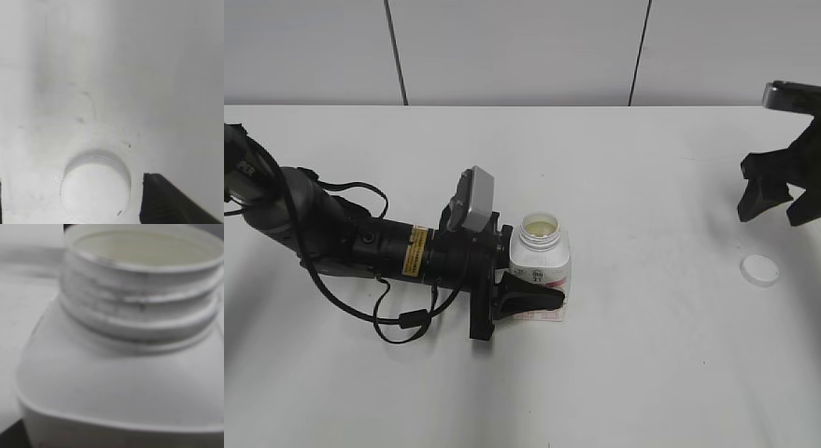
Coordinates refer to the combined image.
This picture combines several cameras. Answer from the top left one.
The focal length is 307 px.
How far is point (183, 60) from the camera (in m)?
0.157
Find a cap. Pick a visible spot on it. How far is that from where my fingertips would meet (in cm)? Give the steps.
Where the fingertips would meet: pixel (71, 198), depth ≈ 12.1 cm
Cap: pixel (94, 187), depth ≈ 17.9 cm
Ahead = object depth − fingertip depth = 17.9 − 12.1 = 5.8 cm
Right of the fingertips ≈ 1.3 cm
Down from the fingertips ≈ 0.6 cm
Straight-line distance = √(ahead² + right² + down²) = √(5.8² + 1.3² + 0.6²) = 6.0 cm
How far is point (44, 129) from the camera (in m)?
0.179
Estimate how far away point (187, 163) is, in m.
0.173
